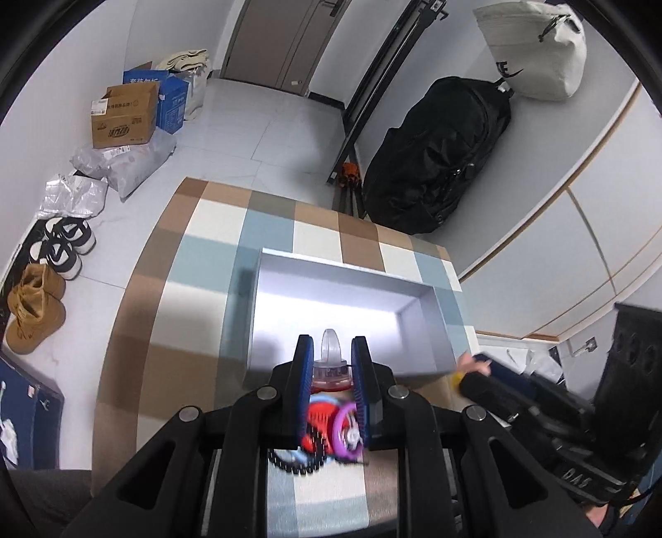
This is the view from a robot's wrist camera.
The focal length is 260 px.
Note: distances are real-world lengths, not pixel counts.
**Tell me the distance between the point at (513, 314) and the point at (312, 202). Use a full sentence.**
As the crow flies, the point at (513, 314) to the point at (312, 202) is 92.0 cm.

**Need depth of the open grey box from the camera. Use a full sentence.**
The range from the camera to the open grey box is 23.5 cm.

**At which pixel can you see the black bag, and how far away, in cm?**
(438, 157), 43.8 cm

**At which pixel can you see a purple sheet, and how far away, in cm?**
I don't see the purple sheet anywhere in the frame.

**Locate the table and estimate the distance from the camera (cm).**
(198, 257), 23.7 cm

